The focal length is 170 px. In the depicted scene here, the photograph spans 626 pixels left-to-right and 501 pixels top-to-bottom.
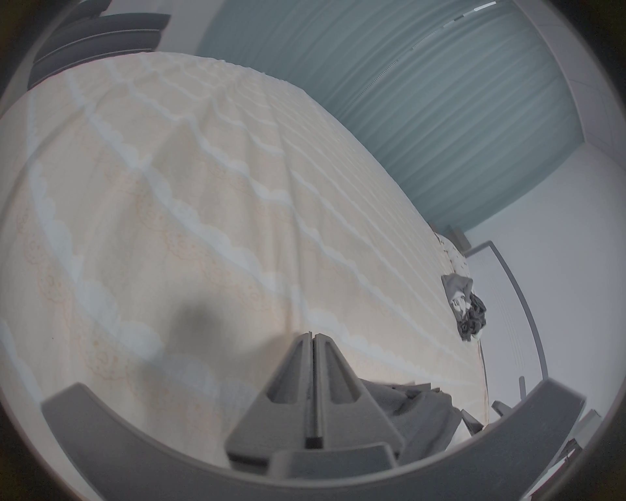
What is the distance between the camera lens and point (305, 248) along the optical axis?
6.26 inches

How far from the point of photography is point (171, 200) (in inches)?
3.69

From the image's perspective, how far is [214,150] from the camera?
138mm

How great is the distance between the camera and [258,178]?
0.160 m

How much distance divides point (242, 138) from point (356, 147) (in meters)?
0.708

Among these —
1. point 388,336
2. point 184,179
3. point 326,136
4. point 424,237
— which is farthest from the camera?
point 424,237

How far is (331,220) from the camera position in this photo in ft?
0.706

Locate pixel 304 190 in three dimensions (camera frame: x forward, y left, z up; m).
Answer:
(0.207, 0.009, 0.076)

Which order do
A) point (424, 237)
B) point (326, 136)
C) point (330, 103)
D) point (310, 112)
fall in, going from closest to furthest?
point (326, 136) → point (310, 112) → point (424, 237) → point (330, 103)

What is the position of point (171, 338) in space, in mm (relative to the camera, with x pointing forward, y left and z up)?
(65, 71, -44)

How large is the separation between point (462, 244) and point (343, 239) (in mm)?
1872

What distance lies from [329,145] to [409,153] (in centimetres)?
121.4

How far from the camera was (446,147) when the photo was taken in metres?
1.031

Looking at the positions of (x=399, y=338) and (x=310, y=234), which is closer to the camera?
(x=310, y=234)

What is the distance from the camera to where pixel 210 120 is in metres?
0.151

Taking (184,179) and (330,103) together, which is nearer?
(184,179)

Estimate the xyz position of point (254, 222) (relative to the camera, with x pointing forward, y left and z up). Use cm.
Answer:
(13.4, 4.7, 2.3)

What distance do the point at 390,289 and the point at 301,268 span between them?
6.41 inches

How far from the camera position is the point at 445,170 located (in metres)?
1.153

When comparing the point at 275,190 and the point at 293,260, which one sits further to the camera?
the point at 275,190

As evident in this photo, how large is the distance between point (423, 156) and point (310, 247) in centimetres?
158.0

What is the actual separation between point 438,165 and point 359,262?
1.583 meters

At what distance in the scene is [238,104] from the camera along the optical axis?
0.216m
